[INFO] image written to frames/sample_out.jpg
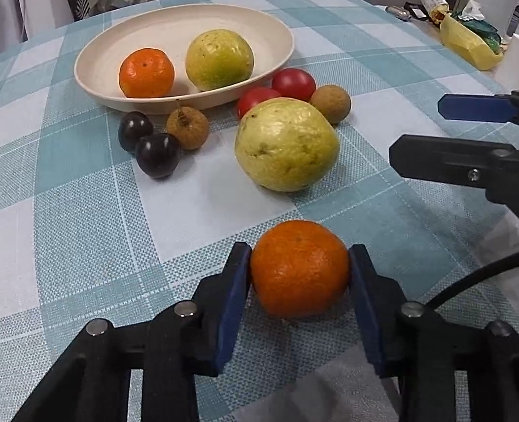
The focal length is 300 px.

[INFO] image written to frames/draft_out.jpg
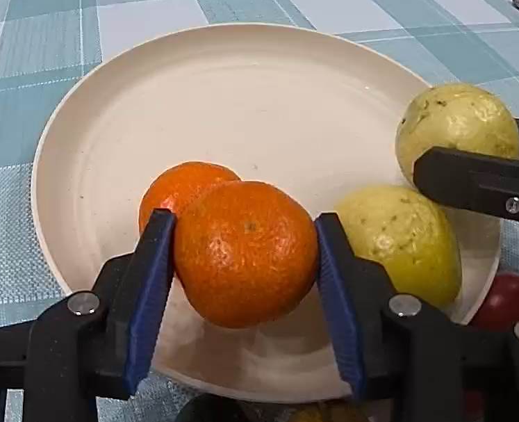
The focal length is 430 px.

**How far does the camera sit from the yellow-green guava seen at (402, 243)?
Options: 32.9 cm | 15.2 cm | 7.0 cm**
15.2 cm

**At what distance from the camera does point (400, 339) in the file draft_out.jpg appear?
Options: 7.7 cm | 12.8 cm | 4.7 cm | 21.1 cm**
7.7 cm

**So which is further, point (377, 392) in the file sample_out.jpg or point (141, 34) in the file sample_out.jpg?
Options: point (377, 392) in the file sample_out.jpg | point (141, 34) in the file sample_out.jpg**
point (141, 34) in the file sample_out.jpg

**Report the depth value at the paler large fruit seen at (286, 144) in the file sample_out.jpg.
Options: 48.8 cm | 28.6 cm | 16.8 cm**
16.8 cm

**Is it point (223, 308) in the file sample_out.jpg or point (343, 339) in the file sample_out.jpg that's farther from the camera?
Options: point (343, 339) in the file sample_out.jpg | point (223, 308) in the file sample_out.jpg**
point (343, 339) in the file sample_out.jpg

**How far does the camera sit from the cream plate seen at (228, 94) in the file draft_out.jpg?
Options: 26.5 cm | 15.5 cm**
26.5 cm

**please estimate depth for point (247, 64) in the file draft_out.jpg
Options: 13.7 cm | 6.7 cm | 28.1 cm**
28.1 cm

